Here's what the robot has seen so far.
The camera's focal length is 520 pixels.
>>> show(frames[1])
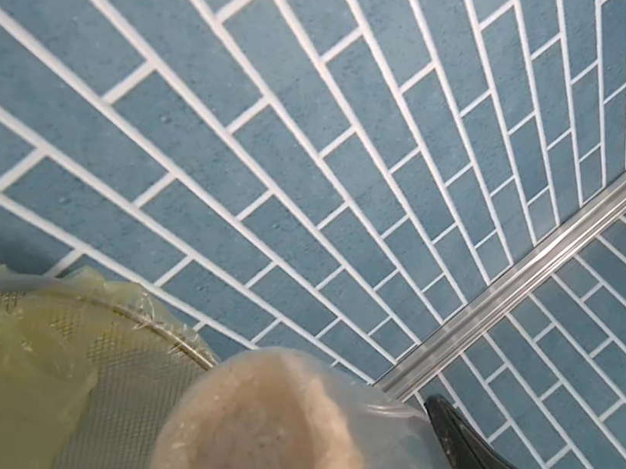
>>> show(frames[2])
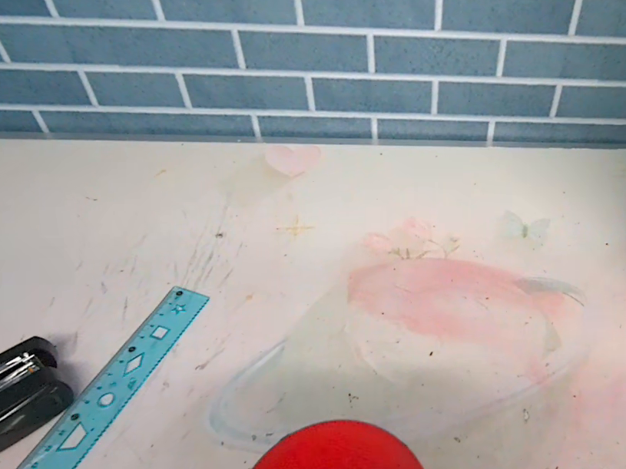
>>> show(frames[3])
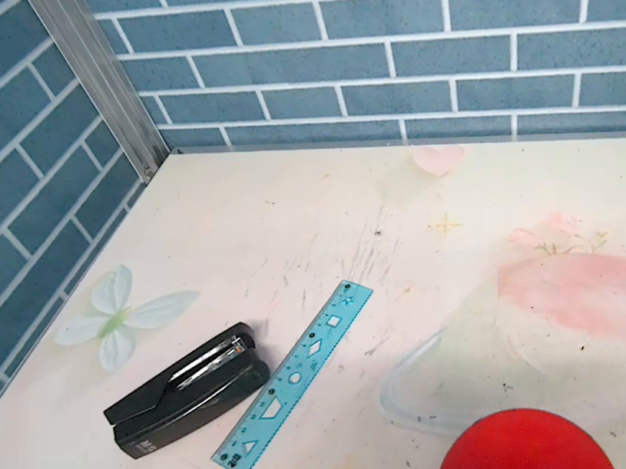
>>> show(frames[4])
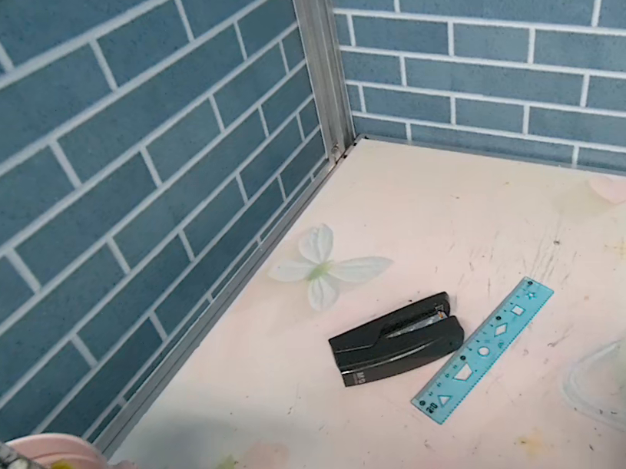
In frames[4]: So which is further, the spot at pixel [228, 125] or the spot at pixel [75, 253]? spot at pixel [228, 125]
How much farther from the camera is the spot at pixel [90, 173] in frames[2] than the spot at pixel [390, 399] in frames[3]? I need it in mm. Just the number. 183
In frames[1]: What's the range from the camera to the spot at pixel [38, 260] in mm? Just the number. 410
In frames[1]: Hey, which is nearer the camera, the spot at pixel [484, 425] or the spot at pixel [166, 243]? spot at pixel [166, 243]
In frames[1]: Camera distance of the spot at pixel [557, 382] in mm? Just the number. 602
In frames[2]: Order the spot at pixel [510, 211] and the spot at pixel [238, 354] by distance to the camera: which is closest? spot at pixel [238, 354]
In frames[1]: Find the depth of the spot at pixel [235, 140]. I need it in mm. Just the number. 410
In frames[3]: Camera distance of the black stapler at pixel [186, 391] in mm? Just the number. 372
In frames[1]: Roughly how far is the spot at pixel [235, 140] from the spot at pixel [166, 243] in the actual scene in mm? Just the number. 95
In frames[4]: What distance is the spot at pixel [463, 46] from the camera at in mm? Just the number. 539
